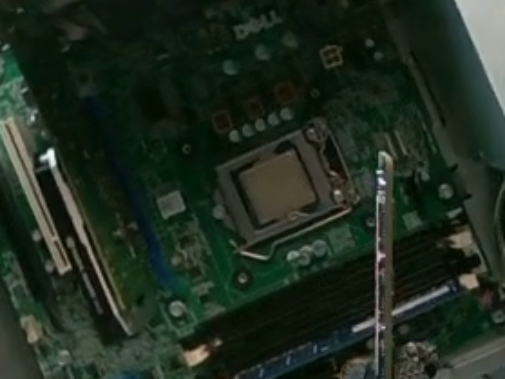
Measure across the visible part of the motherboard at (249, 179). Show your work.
Actual span ~ 24.5 cm
Endpoints: (0, 275), (426, 112)
Span in the image = sqrt((426 - 0)**2 + (275 - 112)**2) = 456 px
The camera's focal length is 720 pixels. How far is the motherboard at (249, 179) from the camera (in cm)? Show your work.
Distance from the camera = focal length * actual span / span in the image = 720 * 24.5 / 456 = 38.7 cm
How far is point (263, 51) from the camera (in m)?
0.377
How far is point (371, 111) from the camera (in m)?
0.387
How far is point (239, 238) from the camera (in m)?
0.384
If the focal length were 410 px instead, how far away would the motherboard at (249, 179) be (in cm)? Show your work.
Distance from the camera = focal length * actual span / span in the image = 410 * 24.5 / 456 = 22.0 cm
